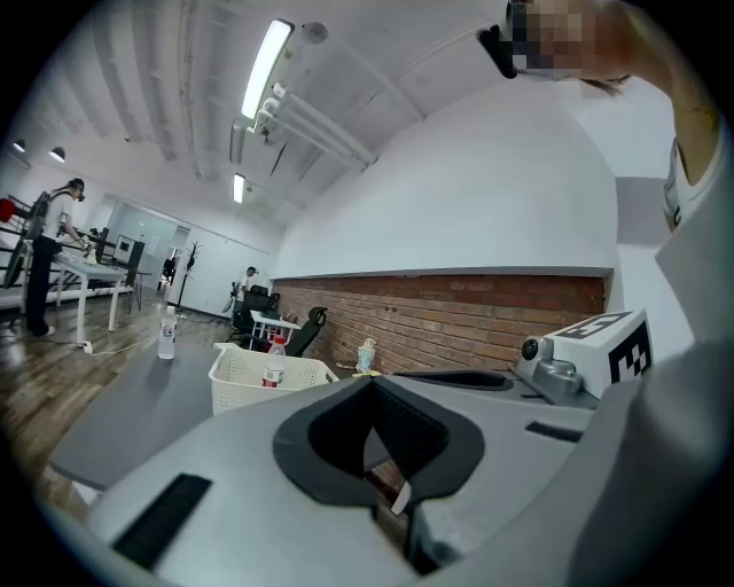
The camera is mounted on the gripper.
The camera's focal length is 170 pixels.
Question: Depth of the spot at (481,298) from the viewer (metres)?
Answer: 0.761

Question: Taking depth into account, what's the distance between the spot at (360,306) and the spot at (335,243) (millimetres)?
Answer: 795

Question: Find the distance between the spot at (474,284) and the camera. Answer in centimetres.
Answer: 80.2

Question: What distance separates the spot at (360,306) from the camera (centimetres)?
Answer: 141.9

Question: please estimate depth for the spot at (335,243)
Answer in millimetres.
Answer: 1795

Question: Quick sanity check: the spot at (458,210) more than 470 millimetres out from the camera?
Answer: Yes

